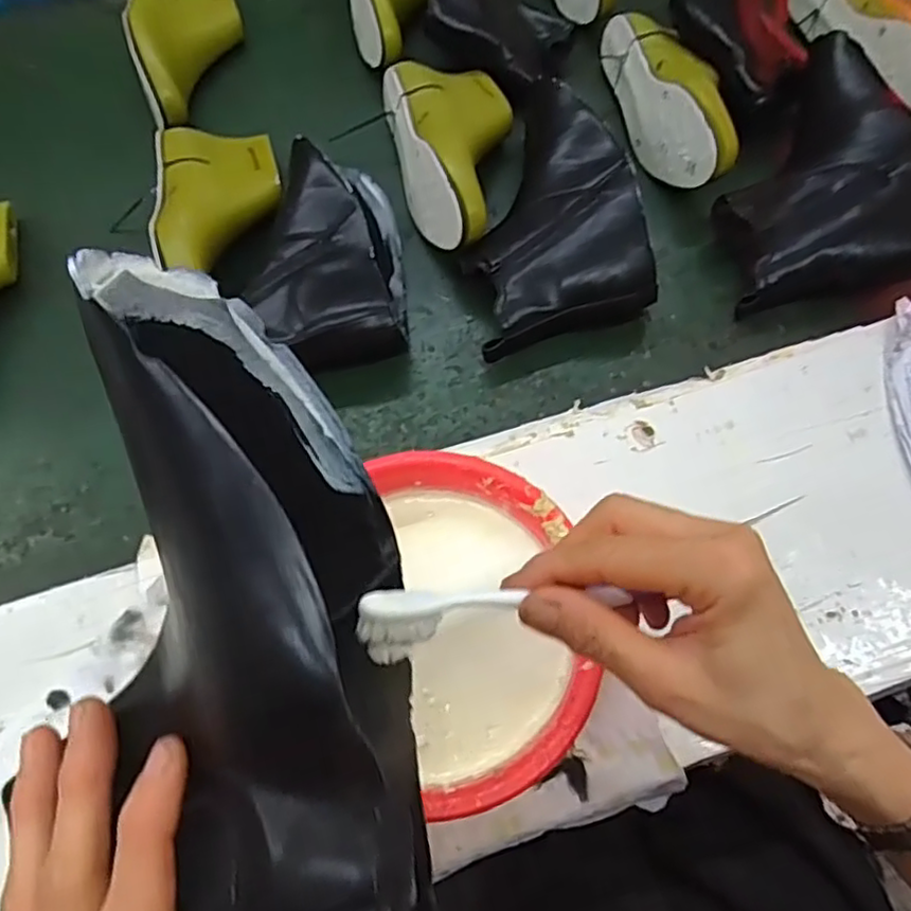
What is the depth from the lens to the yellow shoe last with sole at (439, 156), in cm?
62.1
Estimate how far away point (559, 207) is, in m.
0.551
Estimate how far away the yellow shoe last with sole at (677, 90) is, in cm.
65.0
